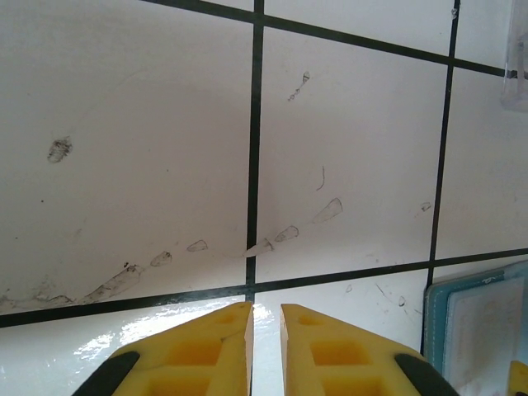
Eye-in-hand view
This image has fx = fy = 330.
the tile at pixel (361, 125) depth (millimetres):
139
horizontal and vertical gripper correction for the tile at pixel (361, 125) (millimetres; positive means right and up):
40, 39
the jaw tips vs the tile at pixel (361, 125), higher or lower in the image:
lower
